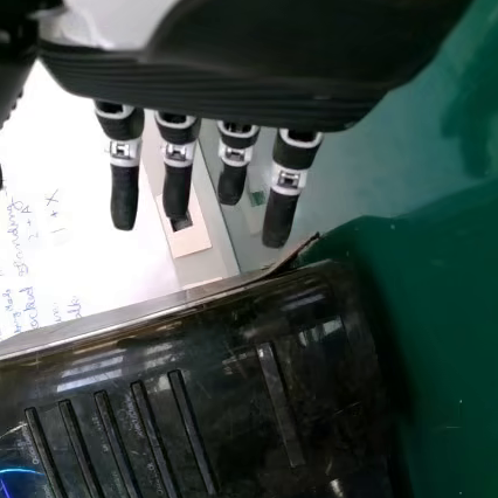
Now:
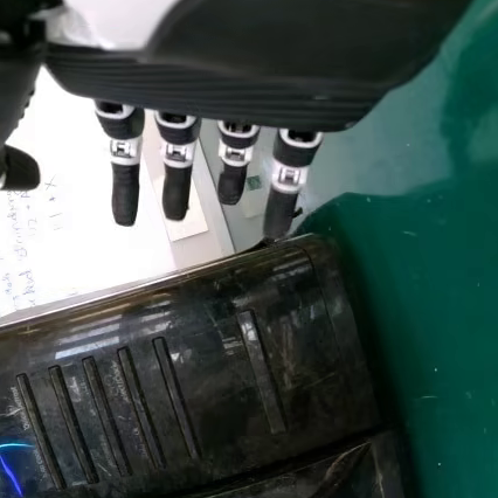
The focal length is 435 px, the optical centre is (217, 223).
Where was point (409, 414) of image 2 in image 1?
[431, 443]
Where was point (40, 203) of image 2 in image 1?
[41, 219]
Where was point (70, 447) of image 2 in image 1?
[82, 482]
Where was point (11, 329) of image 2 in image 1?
[18, 360]
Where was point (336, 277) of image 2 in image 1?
[356, 305]
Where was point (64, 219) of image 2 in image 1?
[66, 235]
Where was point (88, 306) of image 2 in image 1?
[99, 337]
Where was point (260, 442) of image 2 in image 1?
[278, 475]
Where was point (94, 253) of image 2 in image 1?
[96, 269]
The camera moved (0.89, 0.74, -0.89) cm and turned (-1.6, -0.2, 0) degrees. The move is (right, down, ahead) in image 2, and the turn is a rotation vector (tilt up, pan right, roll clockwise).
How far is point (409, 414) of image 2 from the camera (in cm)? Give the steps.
Same point in image 1: (431, 443)
Lens distortion: too large to triangulate
Depth by eye ≈ 19.5 cm
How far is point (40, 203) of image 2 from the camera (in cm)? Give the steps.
Same point in image 1: (41, 219)
Lens distortion: too large to triangulate
Depth by eye ≈ 69.0 cm
